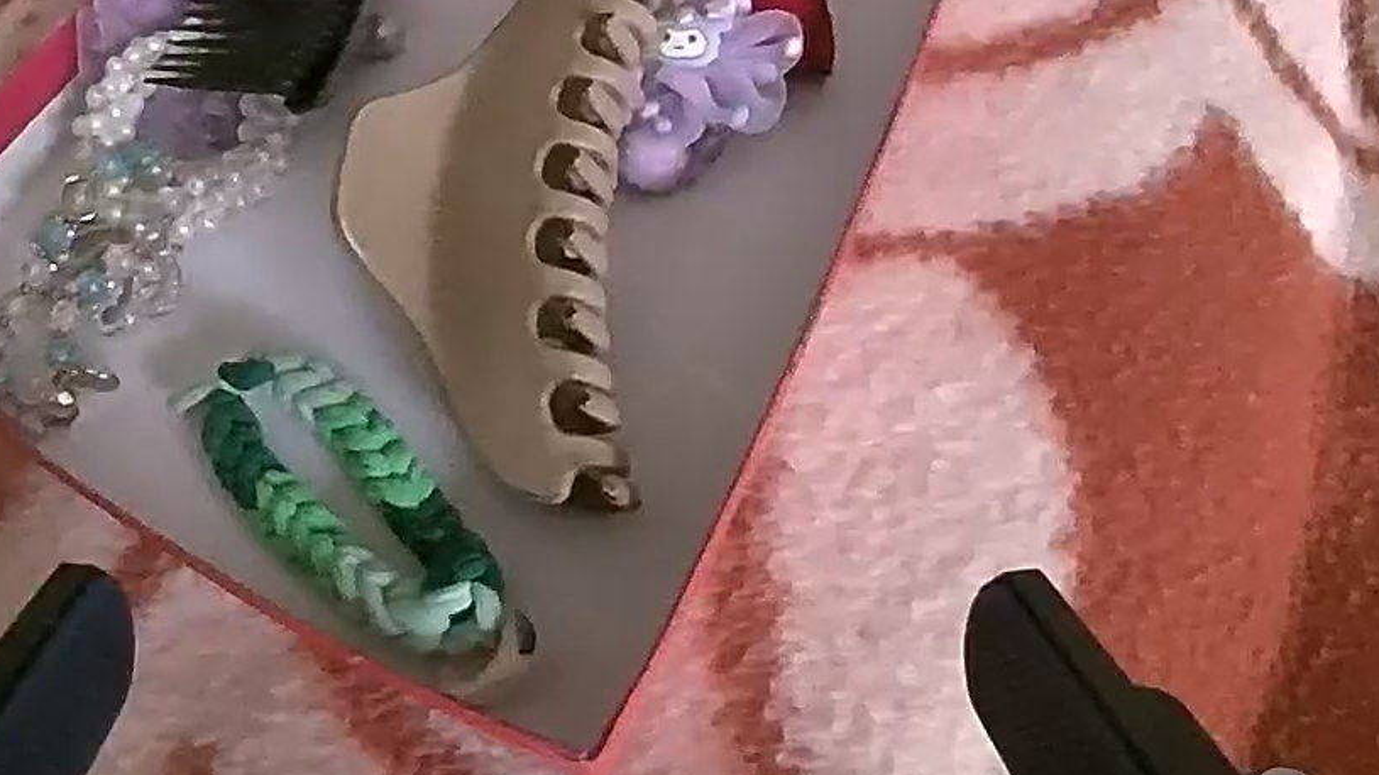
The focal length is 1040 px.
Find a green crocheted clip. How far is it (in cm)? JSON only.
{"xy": [449, 603], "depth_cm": 16.9}
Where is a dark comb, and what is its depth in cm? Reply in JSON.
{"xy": [280, 0], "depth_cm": 25.2}
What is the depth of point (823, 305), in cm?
21.3
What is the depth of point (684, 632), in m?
0.180
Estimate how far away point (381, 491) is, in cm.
19.1
